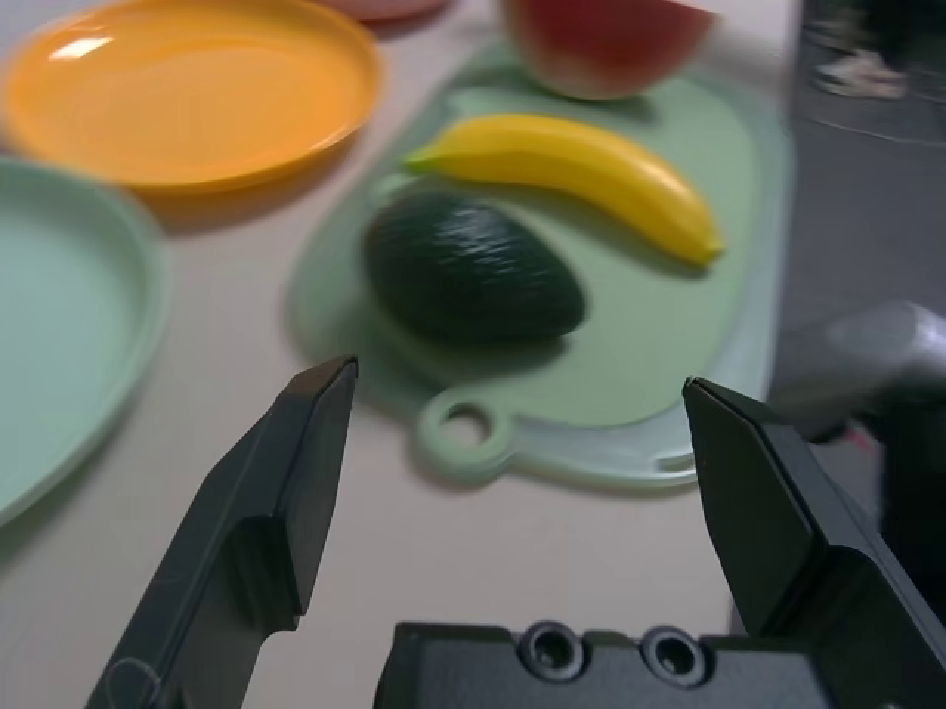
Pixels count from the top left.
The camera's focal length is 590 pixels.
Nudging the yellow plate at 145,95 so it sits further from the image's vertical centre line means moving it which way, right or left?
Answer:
Left.
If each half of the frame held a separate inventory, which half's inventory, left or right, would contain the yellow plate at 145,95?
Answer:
Left.
